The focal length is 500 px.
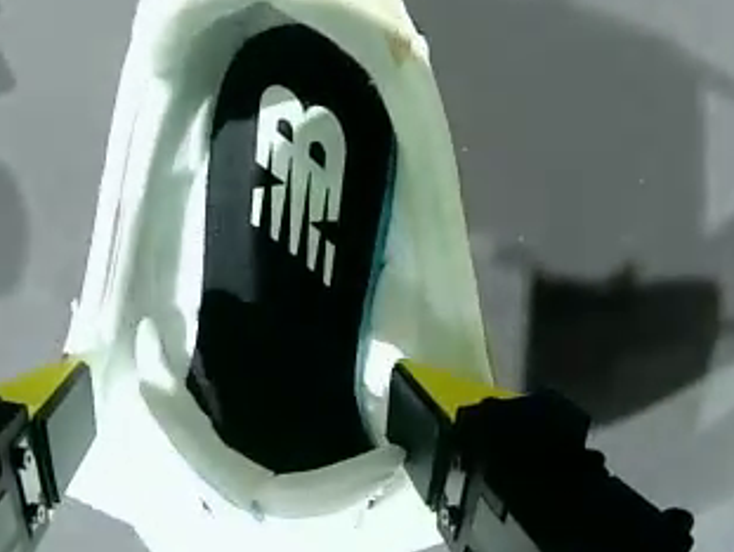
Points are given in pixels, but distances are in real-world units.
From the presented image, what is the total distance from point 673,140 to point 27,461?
260 millimetres

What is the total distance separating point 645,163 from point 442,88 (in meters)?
0.104

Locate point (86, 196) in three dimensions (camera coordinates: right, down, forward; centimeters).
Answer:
(-11.7, -3.1, 18.5)

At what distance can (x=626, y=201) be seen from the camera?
0.672 feet

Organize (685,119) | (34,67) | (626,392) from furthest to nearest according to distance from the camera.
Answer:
1. (626,392)
2. (685,119)
3. (34,67)

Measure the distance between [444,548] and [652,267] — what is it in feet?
0.594

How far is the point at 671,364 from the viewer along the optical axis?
0.765 feet

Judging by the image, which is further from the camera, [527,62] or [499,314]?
[499,314]

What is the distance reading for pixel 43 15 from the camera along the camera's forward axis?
15.9 cm

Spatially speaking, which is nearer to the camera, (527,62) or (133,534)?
(527,62)

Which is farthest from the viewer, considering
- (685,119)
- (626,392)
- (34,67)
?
(626,392)

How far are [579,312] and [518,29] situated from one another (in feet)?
0.413

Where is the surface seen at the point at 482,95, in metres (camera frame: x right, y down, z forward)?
(0.048, -0.069, 0.187)

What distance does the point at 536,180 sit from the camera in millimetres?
198

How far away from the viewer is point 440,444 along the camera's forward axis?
90mm

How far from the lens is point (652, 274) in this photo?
8.52 inches

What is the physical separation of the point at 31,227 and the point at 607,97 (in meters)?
0.262

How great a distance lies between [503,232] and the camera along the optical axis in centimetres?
20.3

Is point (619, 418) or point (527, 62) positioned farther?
point (619, 418)

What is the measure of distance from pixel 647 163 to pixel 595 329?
3.08 inches

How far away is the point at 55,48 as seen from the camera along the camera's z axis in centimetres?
16.5

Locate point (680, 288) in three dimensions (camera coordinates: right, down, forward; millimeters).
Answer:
(163, 15, 221)

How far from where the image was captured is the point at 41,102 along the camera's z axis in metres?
0.171
